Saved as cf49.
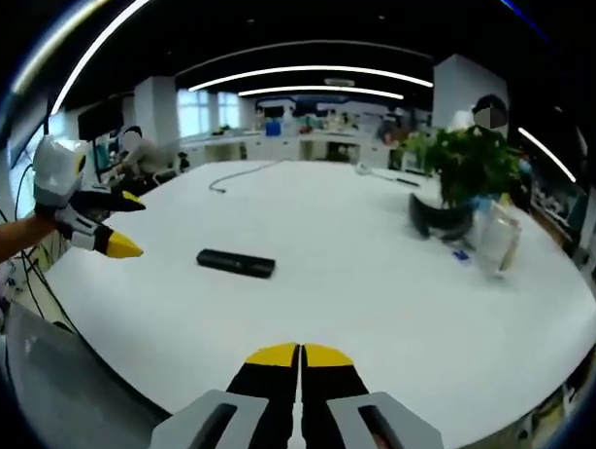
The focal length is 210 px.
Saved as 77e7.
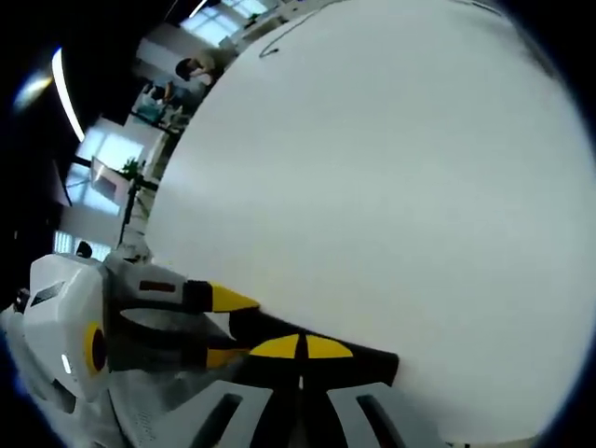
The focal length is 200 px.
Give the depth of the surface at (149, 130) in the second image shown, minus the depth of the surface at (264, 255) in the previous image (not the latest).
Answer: 1.381 m
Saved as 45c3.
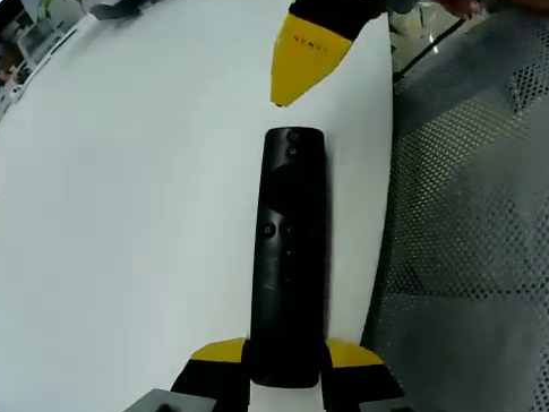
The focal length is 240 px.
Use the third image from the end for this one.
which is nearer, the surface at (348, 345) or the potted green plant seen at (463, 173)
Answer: the surface at (348, 345)
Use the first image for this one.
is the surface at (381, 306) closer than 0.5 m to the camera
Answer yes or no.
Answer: yes
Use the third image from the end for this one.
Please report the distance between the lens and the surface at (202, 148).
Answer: 2.491 m
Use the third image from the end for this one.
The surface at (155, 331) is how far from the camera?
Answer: 0.210 m
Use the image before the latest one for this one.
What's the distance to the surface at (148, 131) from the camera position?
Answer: 1.752 m
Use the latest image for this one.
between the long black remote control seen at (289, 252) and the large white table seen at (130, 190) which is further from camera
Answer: the large white table
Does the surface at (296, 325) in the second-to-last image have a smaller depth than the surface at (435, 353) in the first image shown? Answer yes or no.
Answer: yes
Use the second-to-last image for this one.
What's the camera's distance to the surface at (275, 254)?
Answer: 0.180 m
